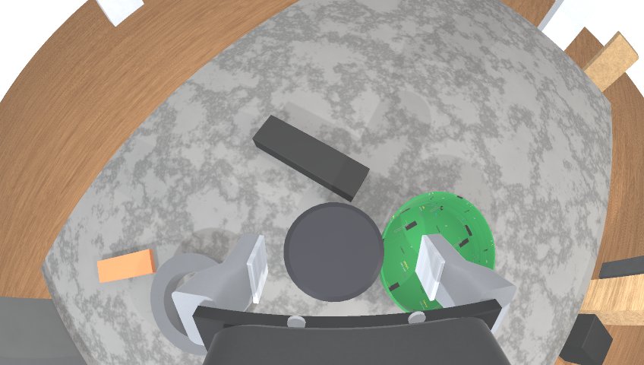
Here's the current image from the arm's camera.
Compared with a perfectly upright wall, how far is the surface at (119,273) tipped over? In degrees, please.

90 deg.

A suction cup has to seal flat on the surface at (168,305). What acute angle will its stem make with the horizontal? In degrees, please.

1 deg.

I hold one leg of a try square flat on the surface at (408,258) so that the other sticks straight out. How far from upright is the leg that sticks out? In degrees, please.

0 deg.

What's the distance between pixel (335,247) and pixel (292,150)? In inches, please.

6.1 inches.

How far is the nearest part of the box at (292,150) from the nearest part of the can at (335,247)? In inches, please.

1.3 inches.

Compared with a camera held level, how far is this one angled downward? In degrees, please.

72 deg.

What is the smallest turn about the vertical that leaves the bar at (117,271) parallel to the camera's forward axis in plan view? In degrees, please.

73 deg.

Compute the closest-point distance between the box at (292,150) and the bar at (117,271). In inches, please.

7.5 inches.

